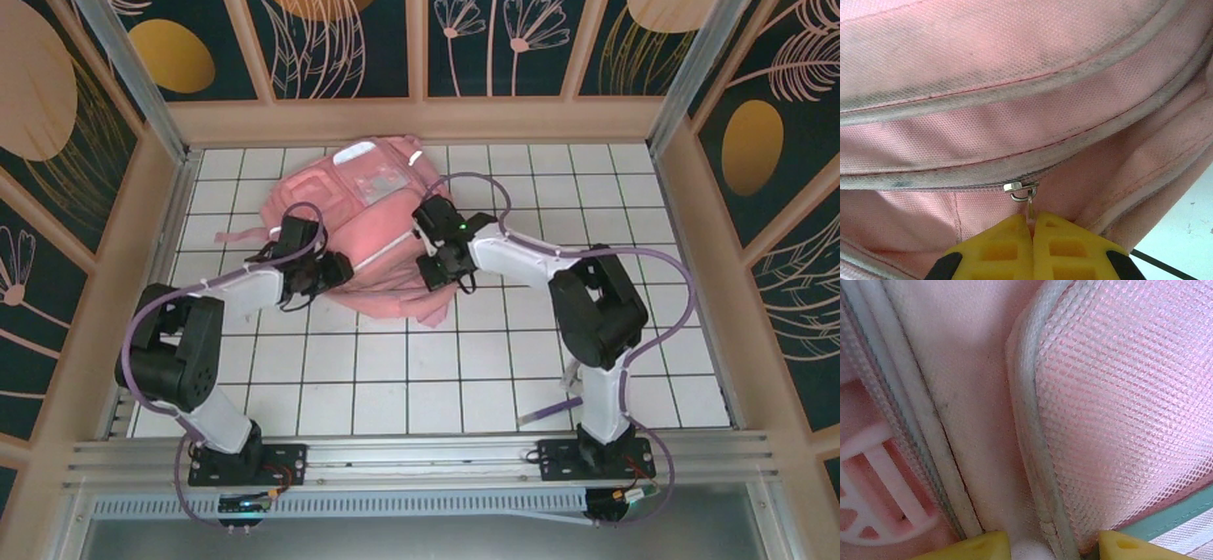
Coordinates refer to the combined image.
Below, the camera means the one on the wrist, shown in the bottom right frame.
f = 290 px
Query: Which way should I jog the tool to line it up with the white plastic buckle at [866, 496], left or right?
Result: My answer: left.
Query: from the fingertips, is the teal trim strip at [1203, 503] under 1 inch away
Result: No
